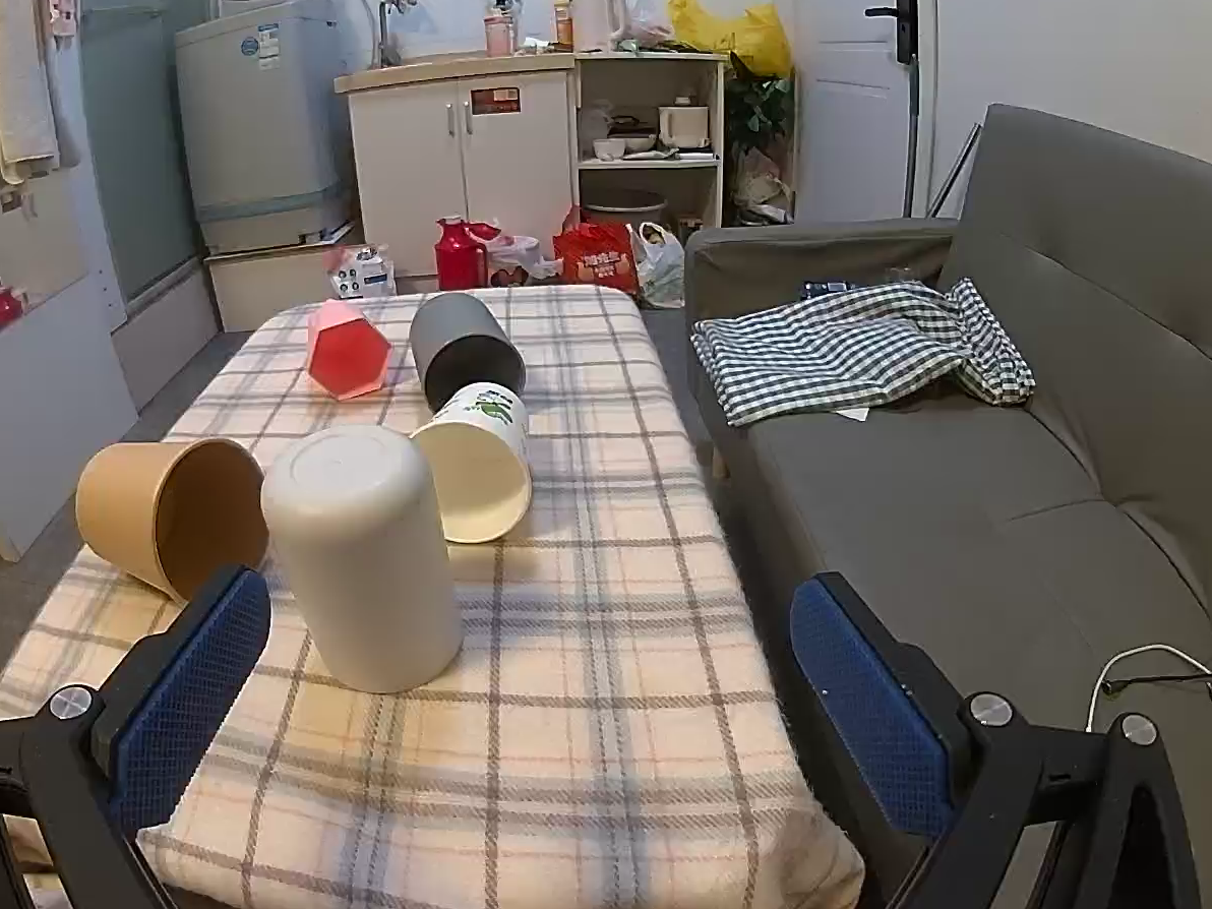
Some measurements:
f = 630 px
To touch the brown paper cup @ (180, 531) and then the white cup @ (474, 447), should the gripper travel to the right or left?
Right

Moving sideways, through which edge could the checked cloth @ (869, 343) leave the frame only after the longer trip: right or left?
Left

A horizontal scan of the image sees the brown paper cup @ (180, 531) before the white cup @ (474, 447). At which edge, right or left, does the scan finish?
Right

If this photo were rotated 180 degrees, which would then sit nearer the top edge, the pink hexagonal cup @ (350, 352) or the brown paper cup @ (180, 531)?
The brown paper cup

